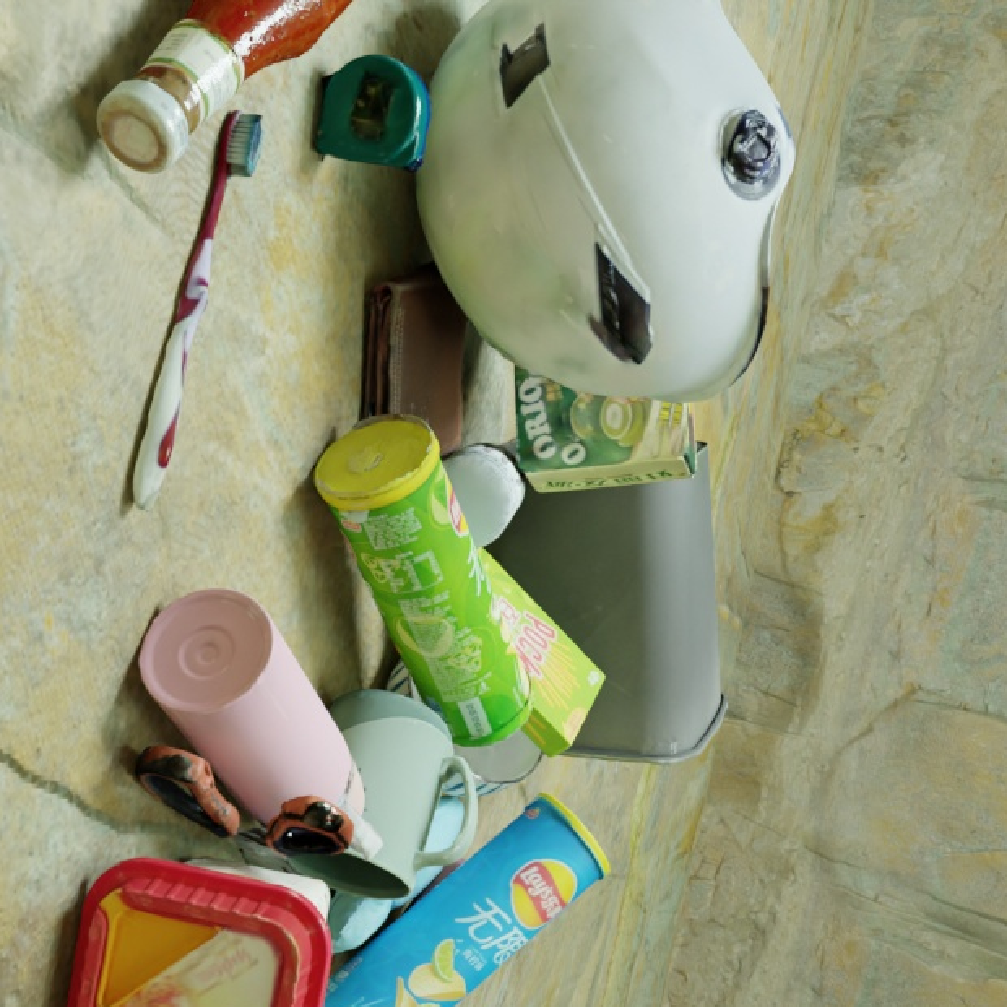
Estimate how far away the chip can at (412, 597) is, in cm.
88.4
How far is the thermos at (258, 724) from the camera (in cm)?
75.5
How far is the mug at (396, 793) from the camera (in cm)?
88.5
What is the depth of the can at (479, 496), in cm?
97.0
